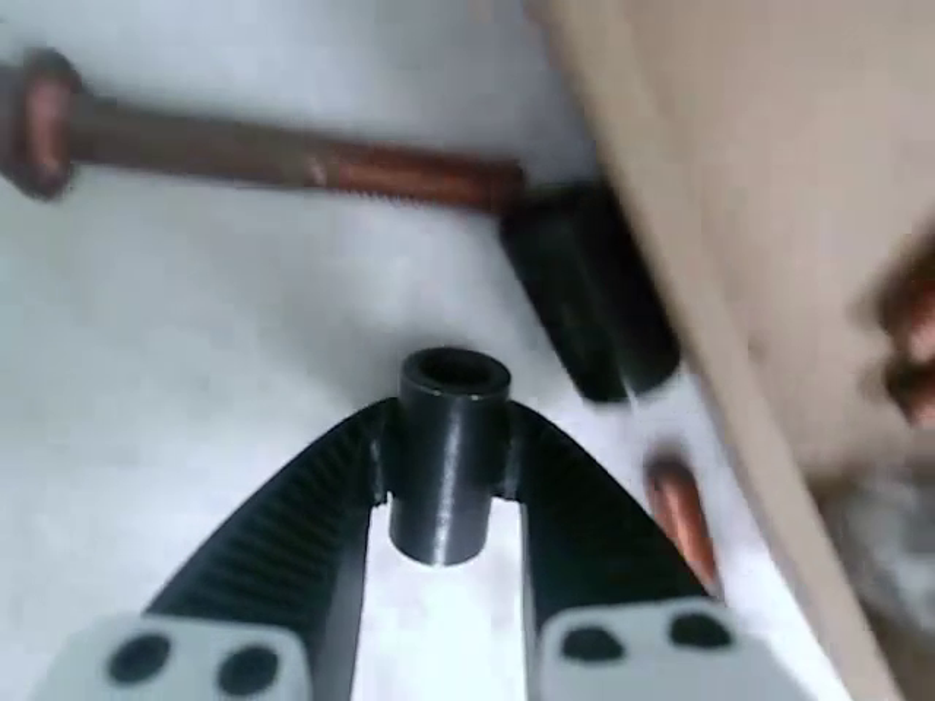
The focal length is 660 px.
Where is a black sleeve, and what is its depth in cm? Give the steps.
Pixel: (441, 511)
Endpoints: (447, 348), (447, 565)
Size in the image = 565 − 348 = 217 px
True size ≈ 4.1 cm
Distance from the camera = focal length × true size / size in the image = 660 × 4.1 / 217 = 12.5 cm
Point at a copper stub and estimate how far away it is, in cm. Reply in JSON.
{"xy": [680, 511], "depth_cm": 14.4}
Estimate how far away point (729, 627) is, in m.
0.081
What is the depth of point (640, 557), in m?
0.093
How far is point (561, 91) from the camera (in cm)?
10.7
